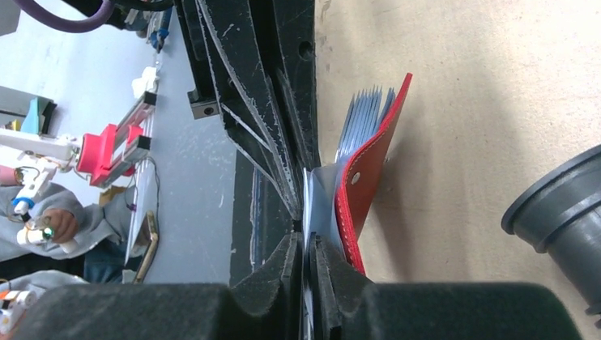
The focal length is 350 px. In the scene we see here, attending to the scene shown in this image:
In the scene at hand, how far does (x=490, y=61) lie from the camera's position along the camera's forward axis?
214 millimetres

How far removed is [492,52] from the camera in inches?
8.41

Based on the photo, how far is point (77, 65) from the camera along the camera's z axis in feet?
8.454

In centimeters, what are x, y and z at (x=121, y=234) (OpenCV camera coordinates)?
(-51.5, 18.5, 102.1)

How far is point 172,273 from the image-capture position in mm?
545

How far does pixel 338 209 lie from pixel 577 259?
87mm

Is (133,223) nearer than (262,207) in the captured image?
No

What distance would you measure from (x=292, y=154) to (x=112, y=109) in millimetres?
2572

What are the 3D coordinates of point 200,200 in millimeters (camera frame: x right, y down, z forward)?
(-144, 44, 512)

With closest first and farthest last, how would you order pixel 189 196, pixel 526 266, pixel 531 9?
pixel 526 266 < pixel 531 9 < pixel 189 196

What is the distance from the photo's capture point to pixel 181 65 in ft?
2.347

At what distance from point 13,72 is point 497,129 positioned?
3.122 m

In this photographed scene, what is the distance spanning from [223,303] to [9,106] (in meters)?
3.091

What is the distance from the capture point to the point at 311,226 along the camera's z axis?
14.7 cm

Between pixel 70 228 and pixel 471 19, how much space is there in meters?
1.066

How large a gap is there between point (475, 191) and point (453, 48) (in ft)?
0.328

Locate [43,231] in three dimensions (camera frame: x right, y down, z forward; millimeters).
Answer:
(-650, 157, 901)

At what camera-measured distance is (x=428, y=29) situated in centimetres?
25.6

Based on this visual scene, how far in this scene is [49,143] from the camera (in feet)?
3.119

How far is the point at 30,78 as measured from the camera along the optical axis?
2.479m

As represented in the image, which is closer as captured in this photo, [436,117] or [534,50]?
[534,50]

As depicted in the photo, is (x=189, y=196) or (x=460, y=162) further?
(x=189, y=196)

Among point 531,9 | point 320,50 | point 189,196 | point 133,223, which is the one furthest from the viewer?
point 133,223
